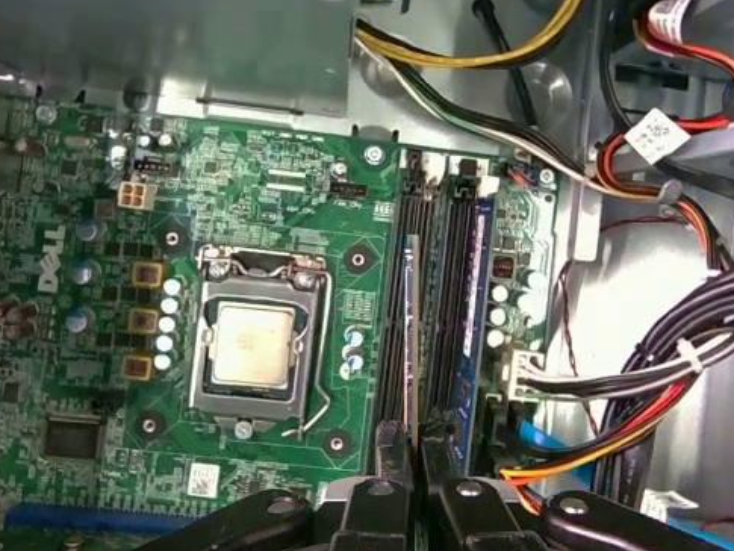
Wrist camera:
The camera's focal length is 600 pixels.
Operator: Am I right that the square silver processor seen at (251, 333) is wider than 60 millimeters? Write 1 for yes and 0 for no.
Robot: 0
Operator: At what distance from the camera does the square silver processor seen at (251, 333) appear?
Robot: Around 237 millimeters.
